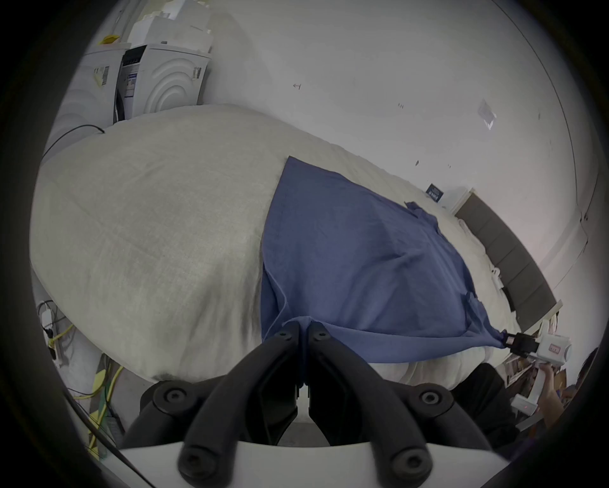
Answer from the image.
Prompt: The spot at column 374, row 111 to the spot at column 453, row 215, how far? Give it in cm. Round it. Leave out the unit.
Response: 108

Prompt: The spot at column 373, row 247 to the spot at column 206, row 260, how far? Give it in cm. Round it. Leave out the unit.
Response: 26

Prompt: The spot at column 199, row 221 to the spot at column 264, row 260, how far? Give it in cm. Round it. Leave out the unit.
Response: 10

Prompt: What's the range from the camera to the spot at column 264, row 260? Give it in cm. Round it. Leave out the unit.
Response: 20

